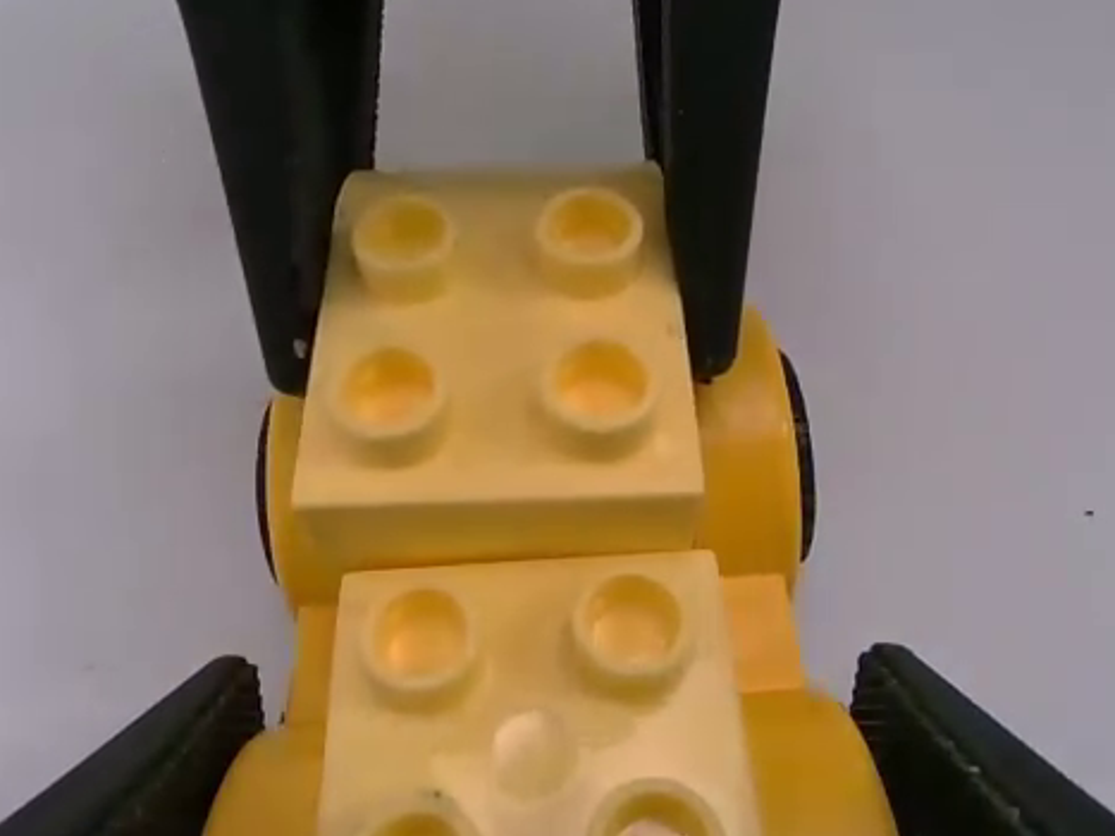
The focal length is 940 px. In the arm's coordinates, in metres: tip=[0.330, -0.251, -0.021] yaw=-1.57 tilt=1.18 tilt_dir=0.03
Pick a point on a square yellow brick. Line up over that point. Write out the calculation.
Square yellow brick: pixel (533, 744)
Going straight down, the gripper lands at: (557, 705)
Error right in the image ≈ 0.000 m
Error up in the image ≈ -0.012 m
Image right, in the arm's axes = (cos(yaw), sin(yaw)) = (cos(-1.57), sin(-1.57)) = (0.001, -1.000)
Image up, in the arm's axes = (-sin(yaw), cos(yaw)) = (1.000, 0.001)
Move = error right * image right + error up * image up = 0.000 * (0.001, -1.000) + (-0.012) * (1.000, 0.001) = (-0.012, 0.000) m
New position = tip + move = (0.330, -0.251) + (-0.012, 0.000) = (0.318, -0.251) m
Distance to move = sqrt((-0.012)^2 + 0.000^2) = 0.012 m
Lined up already (within 0.02 m)? 0.012 < 0.02, so yes
